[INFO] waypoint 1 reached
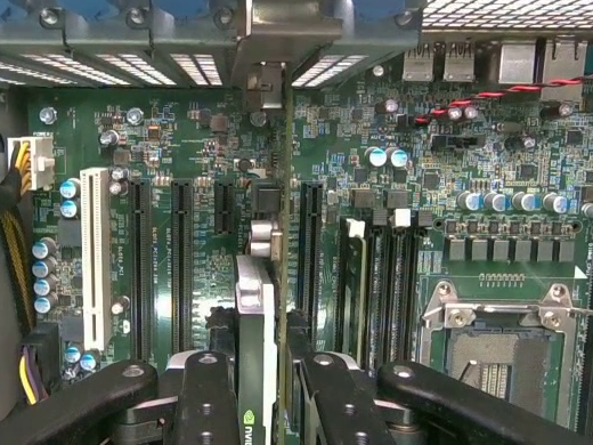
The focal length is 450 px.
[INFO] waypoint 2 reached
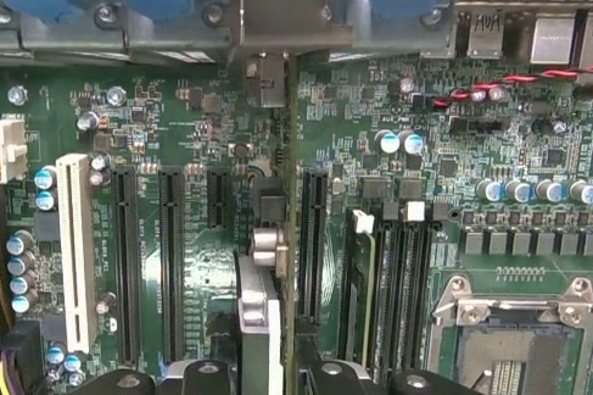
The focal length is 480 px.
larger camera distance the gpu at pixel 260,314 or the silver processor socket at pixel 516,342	silver processor socket
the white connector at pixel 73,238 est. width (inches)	0.5
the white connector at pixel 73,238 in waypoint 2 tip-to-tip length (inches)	3.5
